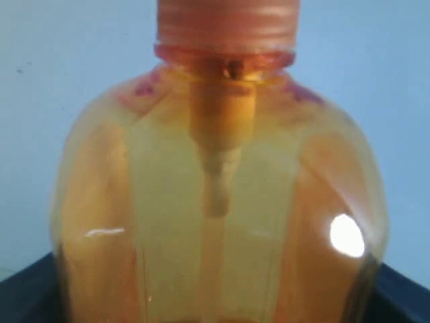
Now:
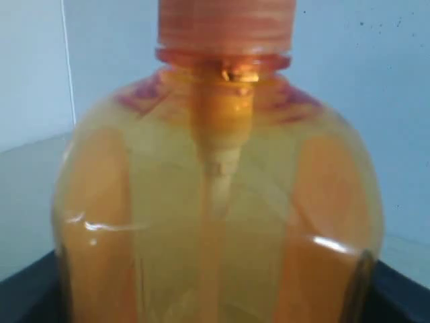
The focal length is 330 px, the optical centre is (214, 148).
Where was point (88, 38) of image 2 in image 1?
out of view
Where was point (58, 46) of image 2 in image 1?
out of view
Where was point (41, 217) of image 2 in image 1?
out of view
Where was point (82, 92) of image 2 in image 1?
out of view
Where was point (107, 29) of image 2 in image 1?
out of view
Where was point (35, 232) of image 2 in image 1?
out of view
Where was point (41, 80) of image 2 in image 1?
out of view
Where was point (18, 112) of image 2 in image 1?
out of view
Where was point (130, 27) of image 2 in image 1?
out of view
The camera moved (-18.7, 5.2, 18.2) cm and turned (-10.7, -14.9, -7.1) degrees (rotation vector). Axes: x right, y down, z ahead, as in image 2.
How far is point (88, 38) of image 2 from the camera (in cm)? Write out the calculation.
In image 1: out of view, so can't triangulate
Estimated depth ≈ 65.6 cm
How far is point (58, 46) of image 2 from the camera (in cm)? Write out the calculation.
In image 1: out of view, so can't triangulate
Estimated depth ≈ 68.8 cm
